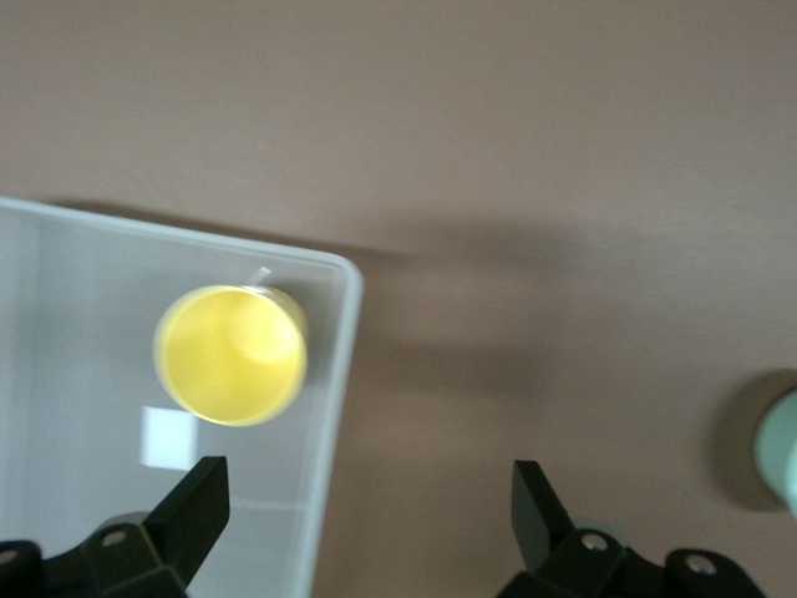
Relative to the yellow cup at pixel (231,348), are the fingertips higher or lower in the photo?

The fingertips are lower in the photo.

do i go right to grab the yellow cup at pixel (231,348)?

no

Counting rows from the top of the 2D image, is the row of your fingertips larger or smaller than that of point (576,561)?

The row number is smaller for the fingertips.

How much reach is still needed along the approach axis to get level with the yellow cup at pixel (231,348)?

About 6.5 inches along the axis.

